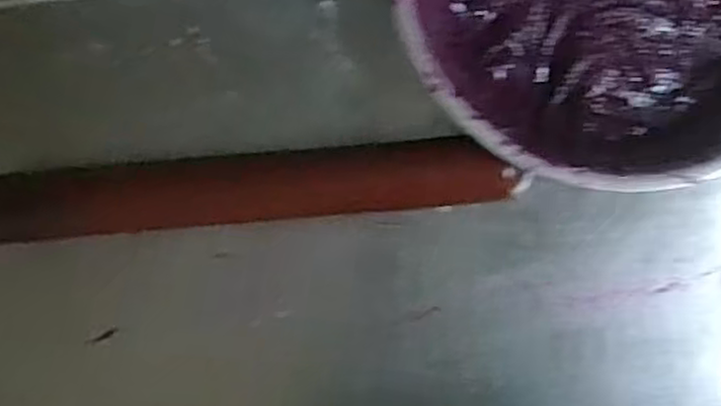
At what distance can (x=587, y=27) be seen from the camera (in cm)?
42.5

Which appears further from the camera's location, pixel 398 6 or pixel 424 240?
pixel 424 240

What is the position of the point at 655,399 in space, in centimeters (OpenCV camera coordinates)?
(17.7, 11.9, 43.5)

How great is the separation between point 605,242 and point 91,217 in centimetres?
31.3

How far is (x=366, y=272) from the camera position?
18.49 inches

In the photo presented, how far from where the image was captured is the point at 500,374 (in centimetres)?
45.7

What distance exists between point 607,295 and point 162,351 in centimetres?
27.2

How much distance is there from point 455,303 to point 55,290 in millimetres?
243

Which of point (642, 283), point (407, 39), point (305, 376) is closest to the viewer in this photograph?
point (407, 39)

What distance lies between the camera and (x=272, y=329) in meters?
0.49

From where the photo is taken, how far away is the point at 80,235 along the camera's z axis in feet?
1.66

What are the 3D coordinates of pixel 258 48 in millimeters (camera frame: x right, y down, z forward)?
(-60, -96, 479)

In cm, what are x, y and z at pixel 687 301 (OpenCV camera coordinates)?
(19.8, 6.2, 43.1)

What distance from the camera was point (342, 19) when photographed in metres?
0.48

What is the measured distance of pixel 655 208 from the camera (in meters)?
0.43

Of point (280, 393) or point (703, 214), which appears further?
point (280, 393)

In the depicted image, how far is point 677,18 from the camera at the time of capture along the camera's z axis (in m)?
0.41

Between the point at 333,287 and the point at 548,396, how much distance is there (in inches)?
5.72

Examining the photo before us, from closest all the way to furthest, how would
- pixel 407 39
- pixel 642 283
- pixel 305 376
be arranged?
pixel 407 39, pixel 642 283, pixel 305 376

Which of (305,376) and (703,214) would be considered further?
(305,376)

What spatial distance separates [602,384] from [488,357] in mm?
71

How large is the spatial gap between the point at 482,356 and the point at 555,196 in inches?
4.17

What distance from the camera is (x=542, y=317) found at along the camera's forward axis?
0.45 m
